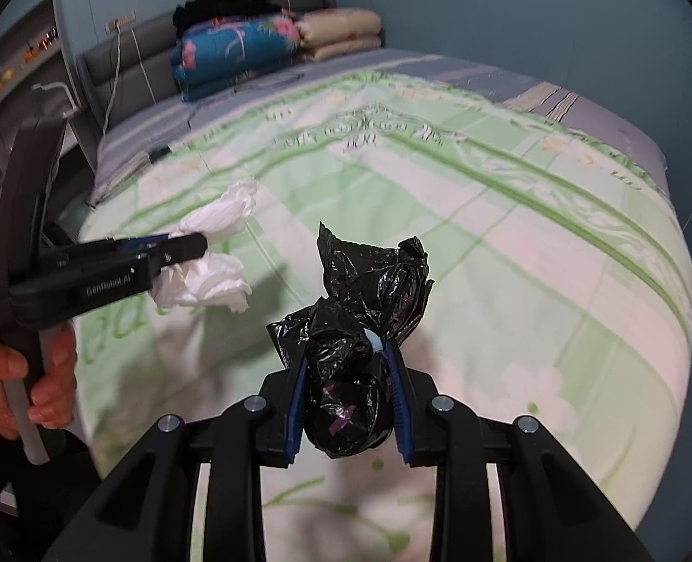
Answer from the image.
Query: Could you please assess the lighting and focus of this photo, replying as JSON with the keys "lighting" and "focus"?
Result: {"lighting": "dim indoor light with soft shadows", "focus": "fairly clear in the foreground, softer in the background"}
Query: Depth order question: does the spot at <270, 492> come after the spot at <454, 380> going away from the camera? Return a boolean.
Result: False
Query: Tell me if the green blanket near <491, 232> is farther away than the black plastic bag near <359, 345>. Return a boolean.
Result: True
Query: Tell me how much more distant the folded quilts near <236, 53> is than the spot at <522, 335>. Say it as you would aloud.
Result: Seven hundred thirty-nine millimetres
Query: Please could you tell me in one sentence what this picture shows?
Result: Two black grippers hold a crumpled black plastic bag and some crumpled white material over a bed with a green and white cover.
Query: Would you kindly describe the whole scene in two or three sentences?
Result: A black gripper in the foreground holds a crumpled black plastic bag above a bed covered with a green and white patterned cloth. On the left, a hand holds a second gripper that is grasping crumpled white material. Folded bedding is stacked at the far end of the bed, next to a blue wall.
